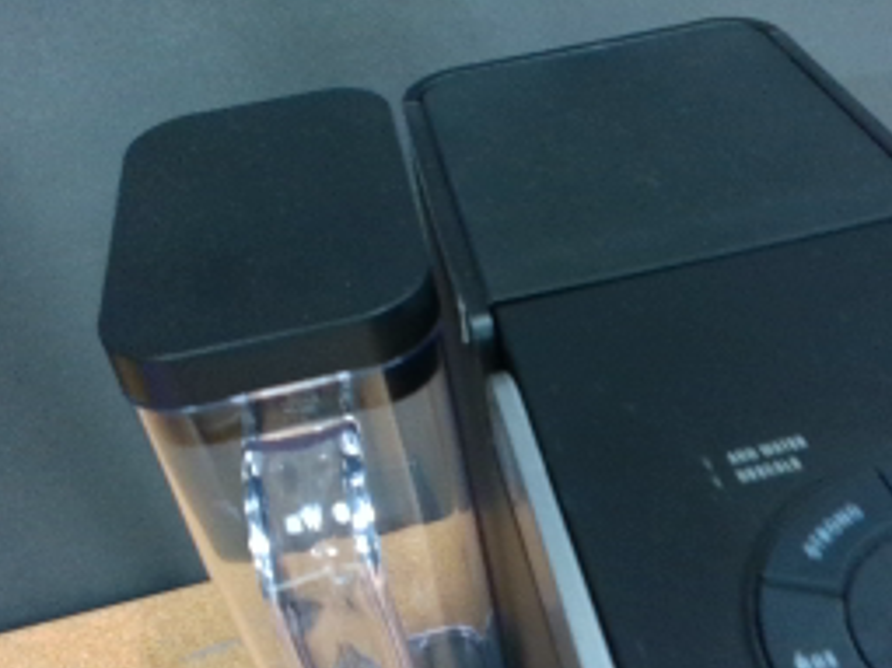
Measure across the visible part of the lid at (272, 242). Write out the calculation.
Actual size ≈ 7.5 cm
Edges: (107, 279), (414, 212)
Size in the image = √((414 − 107)² + (279 − 212)²) = 314 px
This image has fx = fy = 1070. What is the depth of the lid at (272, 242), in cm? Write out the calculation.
Distance = focal length × actual size / size in the image = 1070 × 7.5 / 314 = 25.6 cm
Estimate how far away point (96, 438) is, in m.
0.528
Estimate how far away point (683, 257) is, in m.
0.245
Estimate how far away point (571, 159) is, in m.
0.284
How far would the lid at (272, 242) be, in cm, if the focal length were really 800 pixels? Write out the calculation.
Distance = focal length × actual size / size in the image = 800 × 7.5 / 314 = 19.1 cm
